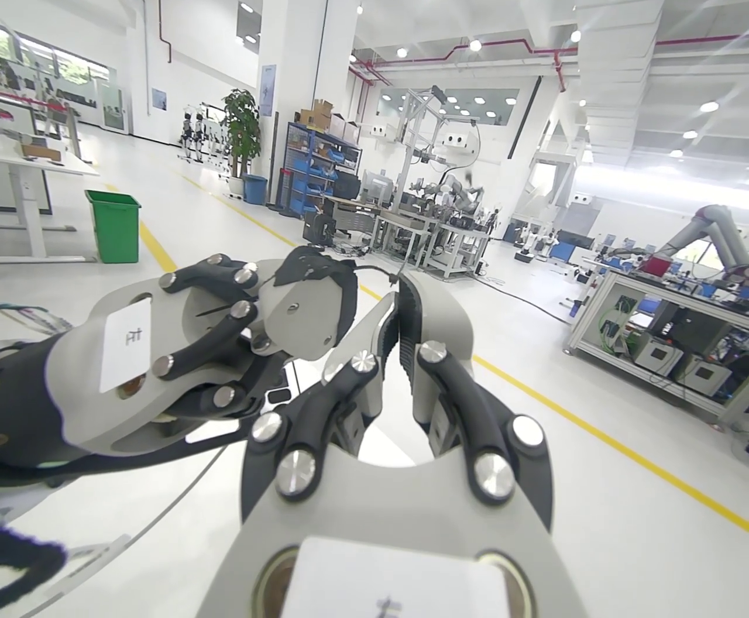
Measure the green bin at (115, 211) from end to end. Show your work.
True span ≈ 53.1 cm
Opposite edges: (112, 192), (112, 263)
Span in pixels = 263 - 192 = 71 px
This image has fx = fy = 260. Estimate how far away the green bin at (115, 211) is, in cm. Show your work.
Depth = focal length · true span / span in pixels = 260 · 53.1 / 71 = 194.5 cm
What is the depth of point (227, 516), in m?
0.316
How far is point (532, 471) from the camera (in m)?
0.061
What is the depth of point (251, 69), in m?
6.201
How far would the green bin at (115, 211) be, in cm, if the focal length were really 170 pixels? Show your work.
Depth = focal length · true span / span in pixels = 170 · 53.1 / 71 = 127.1 cm
